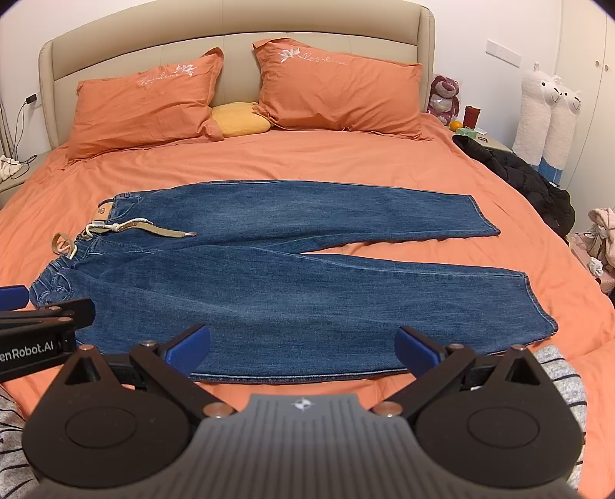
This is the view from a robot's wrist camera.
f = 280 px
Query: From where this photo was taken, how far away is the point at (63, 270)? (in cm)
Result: 38.0
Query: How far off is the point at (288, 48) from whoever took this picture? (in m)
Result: 0.863
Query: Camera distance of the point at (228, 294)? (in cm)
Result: 42.5
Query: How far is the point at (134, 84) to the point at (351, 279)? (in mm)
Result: 1056
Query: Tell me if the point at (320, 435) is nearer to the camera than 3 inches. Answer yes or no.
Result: Yes
